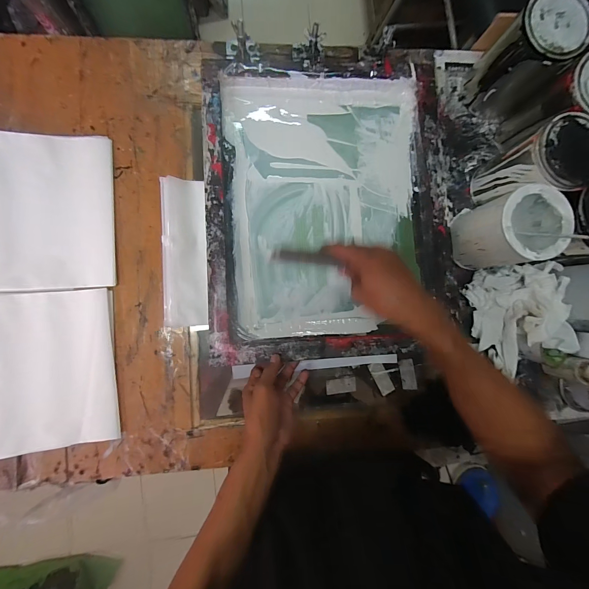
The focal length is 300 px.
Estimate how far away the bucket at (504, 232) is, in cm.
50.7
